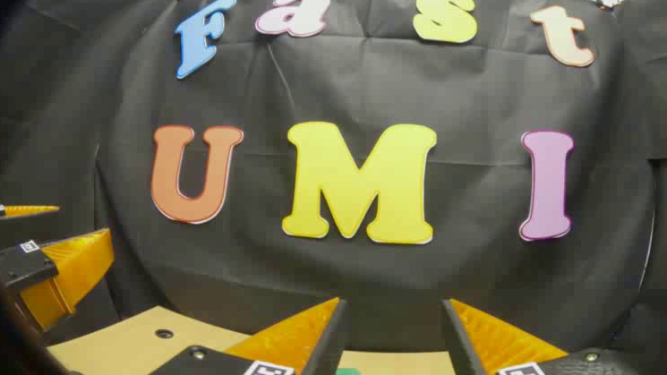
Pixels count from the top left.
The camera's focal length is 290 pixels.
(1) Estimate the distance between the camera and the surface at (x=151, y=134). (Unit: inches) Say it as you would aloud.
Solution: twenty-nine inches
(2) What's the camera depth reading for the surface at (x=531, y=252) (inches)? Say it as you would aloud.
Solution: twenty-one inches
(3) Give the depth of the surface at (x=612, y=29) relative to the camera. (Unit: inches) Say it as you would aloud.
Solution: twenty inches
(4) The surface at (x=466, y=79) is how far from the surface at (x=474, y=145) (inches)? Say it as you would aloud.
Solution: eight inches
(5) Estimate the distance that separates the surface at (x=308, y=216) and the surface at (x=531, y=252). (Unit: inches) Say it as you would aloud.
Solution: twenty-one inches
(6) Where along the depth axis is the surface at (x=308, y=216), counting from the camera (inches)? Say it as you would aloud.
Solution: twenty-six inches
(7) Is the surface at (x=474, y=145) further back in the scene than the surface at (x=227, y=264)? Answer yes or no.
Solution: no
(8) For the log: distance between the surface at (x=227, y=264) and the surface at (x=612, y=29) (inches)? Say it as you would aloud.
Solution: sixty inches
